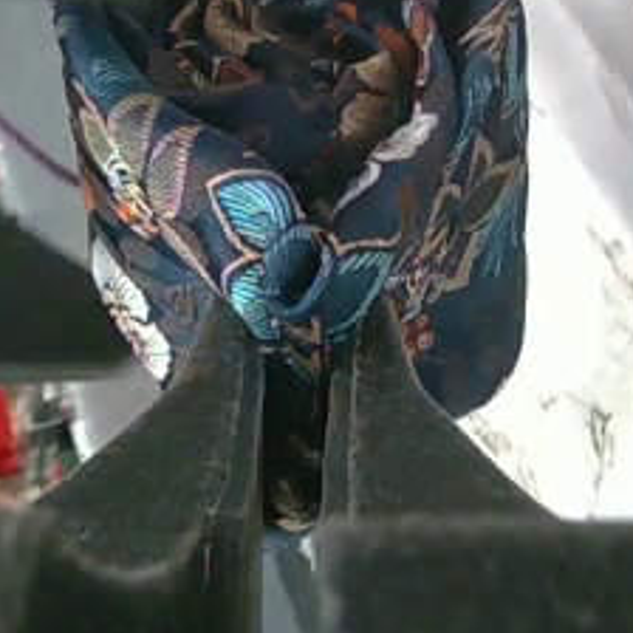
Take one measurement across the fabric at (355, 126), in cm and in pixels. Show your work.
Real size ≈ 5.7 cm
Edge pixels: (80, 146), (528, 114)
Apparent size = √((528 - 80)² + (146 - 114)²) = 449 px
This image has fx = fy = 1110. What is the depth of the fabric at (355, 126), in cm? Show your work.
Depth = focal length × real size / apparent size = 1110 × 5.7 / 449 = 14.1 cm
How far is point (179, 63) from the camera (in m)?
0.14
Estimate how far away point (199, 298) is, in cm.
13.0
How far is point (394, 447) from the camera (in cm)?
9.1
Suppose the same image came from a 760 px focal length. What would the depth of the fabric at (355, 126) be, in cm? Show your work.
Depth = focal length × real size / apparent size = 760 × 5.7 / 449 = 9.6 cm
